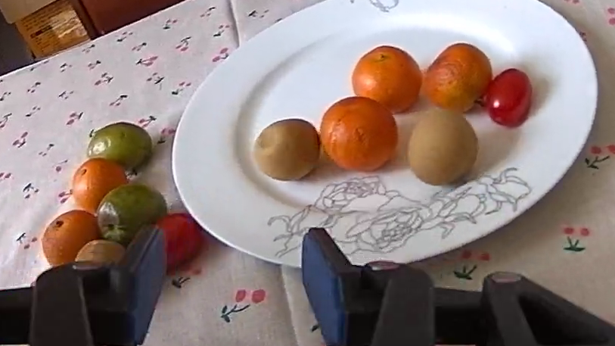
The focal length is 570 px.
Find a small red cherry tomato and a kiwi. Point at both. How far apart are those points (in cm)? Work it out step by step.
Small red cherry tomato: at (183, 235), depth ≈ 23.2 cm
Kiwi: at (288, 147), depth ≈ 23.2 cm
Difference in the image plane ≈ 5.7 cm
Depth difference = 23.2 − 23.2 = 0.0 cm
Straight-line distance = √(difference in the image plane² + depth difference²) = √(5.7² + 0.0²) = 5.7 cm
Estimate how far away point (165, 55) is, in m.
0.401
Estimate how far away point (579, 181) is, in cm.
18.5
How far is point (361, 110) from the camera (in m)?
0.224
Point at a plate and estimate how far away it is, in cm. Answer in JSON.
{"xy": [293, 68], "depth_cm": 31.4}
